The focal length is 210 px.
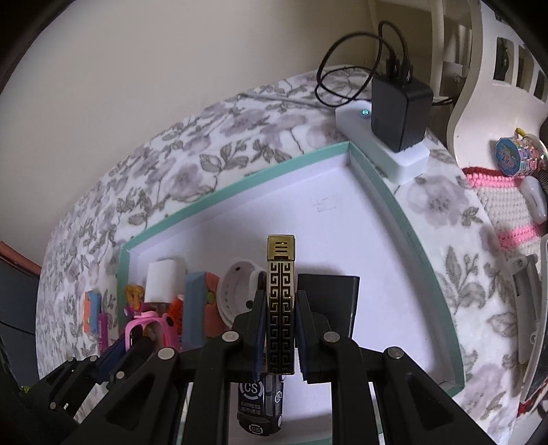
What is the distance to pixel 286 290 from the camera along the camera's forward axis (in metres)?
0.111

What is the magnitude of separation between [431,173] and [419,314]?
0.146m

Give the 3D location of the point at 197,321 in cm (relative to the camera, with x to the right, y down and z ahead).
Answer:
(-5.9, 5.8, 13.8)

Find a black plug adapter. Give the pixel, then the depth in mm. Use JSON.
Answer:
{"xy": [336, 294], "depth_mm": 127}

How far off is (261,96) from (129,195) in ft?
0.980

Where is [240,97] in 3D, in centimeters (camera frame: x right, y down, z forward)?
(-7.3, -27.8, 33.4)

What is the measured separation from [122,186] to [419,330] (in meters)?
0.516

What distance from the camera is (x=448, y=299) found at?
12.5cm

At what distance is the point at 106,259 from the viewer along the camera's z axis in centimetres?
26.7

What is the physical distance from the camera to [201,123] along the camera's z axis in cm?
32.8

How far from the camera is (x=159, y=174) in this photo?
299mm

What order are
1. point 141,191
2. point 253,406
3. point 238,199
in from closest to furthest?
point 253,406 → point 238,199 → point 141,191

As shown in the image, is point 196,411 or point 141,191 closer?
point 196,411

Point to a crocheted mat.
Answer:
[507,212]

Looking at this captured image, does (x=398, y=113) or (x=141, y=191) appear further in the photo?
(x=141, y=191)

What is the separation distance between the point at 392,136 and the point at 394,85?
0.164ft

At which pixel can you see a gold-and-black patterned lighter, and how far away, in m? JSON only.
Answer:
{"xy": [281, 274], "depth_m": 0.114}

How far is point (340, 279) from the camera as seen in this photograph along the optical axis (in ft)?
0.425

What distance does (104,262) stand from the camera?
10.43 inches

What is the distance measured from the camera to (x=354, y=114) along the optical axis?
0.193 metres
